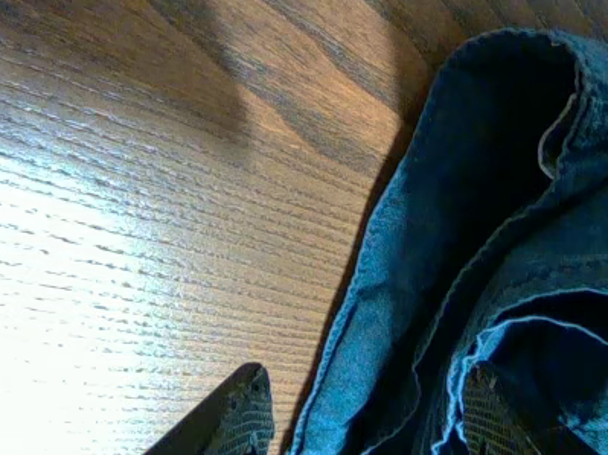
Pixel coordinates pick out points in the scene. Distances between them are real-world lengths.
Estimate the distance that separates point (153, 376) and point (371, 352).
6.9cm.
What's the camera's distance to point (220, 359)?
15.5cm.
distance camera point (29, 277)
11.8cm.
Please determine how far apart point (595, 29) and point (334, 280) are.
11.8cm.
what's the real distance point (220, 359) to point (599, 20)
16.1cm.
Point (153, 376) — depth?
14.8cm.
